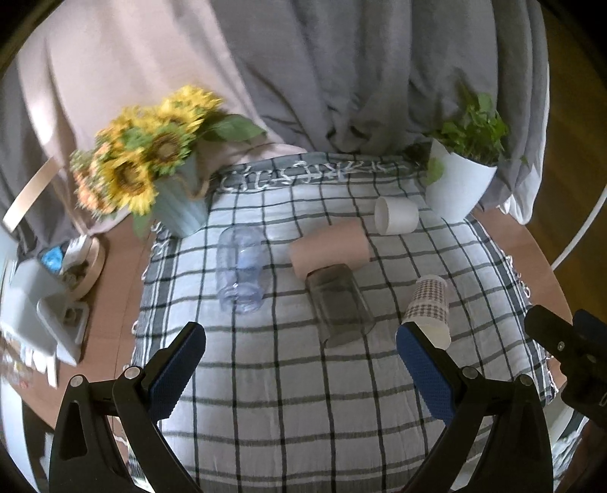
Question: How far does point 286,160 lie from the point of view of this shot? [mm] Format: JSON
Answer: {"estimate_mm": 498}

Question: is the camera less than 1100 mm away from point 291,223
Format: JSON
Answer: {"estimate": true}

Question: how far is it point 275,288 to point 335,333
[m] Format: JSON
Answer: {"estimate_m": 0.135}

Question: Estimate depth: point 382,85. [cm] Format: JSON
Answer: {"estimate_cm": 31.7}

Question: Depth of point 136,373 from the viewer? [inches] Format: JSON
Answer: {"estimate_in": 2.4}

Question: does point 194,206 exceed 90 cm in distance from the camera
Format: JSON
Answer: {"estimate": false}

